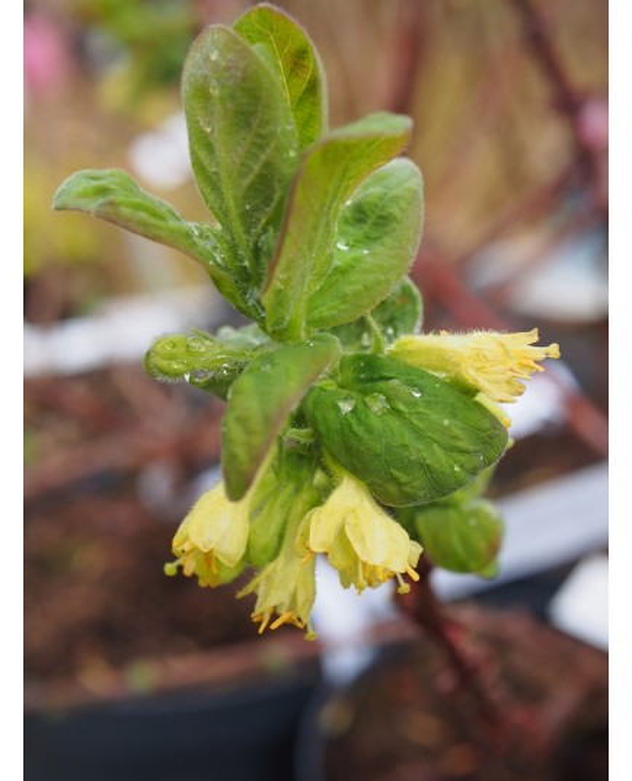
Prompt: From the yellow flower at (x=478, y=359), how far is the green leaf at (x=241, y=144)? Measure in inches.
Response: Around 1.3 inches, point to point.

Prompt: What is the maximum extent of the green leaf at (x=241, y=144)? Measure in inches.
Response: I'd put the green leaf at (x=241, y=144) at 1.0 inches.

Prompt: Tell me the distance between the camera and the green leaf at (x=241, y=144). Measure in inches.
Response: Roughly 4.9 inches from the viewpoint.

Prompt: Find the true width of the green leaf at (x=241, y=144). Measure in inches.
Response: Just about 0.4 inches.

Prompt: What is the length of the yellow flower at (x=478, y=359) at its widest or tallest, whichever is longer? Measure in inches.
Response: Probably 0.7 inches.

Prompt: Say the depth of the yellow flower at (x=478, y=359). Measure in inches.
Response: It's about 5.2 inches away.

